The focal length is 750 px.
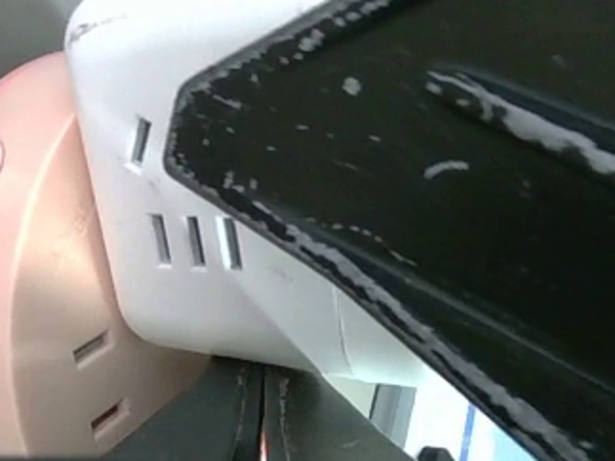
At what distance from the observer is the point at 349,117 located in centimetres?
7.7

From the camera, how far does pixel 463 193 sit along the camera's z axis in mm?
72

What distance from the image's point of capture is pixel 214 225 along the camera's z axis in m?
0.103

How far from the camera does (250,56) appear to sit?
0.083 meters

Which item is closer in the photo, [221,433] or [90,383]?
[221,433]

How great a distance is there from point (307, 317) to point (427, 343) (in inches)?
1.11

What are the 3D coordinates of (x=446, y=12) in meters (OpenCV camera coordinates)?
(0.013, -0.020, 0.069)

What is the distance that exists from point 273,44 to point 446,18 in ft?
0.066

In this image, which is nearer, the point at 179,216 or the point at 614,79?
the point at 614,79

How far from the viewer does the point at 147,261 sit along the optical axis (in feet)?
0.364

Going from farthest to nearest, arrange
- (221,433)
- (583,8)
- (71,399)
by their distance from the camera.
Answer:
1. (71,399)
2. (221,433)
3. (583,8)

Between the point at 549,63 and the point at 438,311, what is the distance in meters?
0.026

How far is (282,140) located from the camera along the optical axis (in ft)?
0.271

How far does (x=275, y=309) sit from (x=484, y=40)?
49 millimetres

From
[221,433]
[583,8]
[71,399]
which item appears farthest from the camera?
[71,399]

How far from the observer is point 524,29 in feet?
0.214

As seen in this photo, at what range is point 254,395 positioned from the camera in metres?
0.101

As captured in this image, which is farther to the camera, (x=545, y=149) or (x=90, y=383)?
(x=90, y=383)

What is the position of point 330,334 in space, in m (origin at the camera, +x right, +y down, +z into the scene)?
(0.003, 0.014, 0.100)

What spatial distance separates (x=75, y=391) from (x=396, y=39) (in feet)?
0.236

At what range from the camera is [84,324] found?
0.368ft

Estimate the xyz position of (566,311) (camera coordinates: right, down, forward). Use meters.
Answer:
(0.024, 0.007, 0.069)
